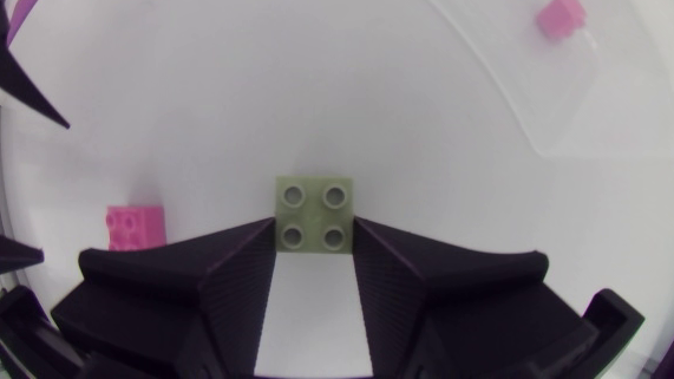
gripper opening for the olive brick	2.9 cm
